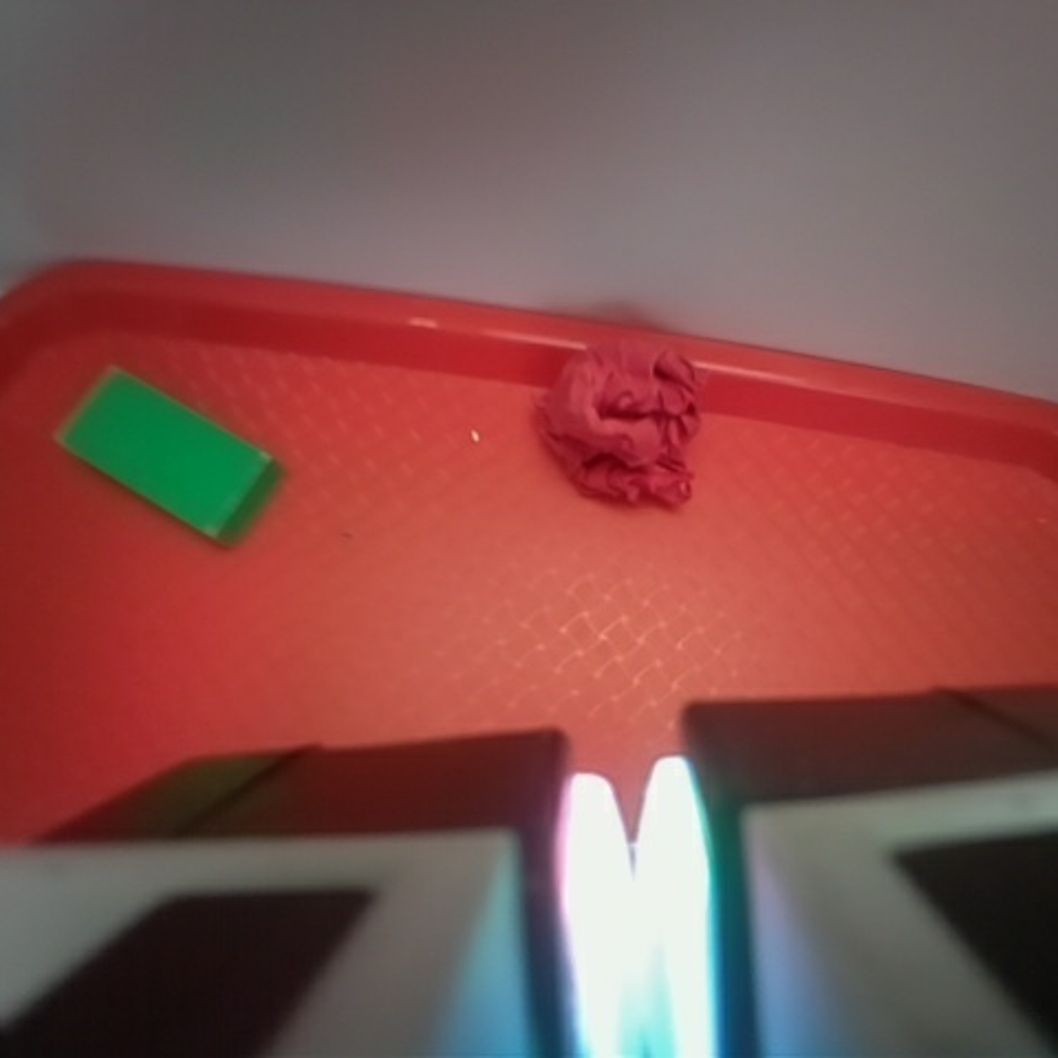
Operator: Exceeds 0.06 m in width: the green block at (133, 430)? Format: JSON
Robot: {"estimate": false}
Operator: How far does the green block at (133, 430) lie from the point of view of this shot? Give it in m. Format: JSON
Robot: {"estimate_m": 0.201}
